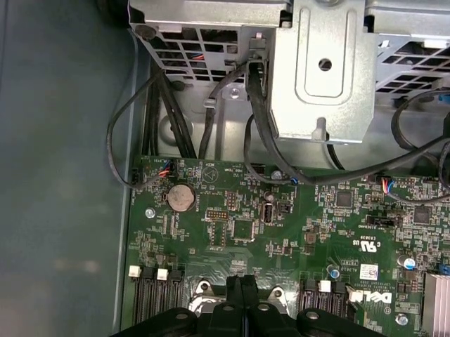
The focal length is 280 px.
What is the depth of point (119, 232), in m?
0.21
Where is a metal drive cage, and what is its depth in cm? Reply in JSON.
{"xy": [330, 64], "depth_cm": 13.1}
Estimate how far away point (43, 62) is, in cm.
11.1
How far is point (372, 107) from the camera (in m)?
0.13
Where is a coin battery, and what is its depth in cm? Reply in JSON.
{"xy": [179, 198], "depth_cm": 20.9}
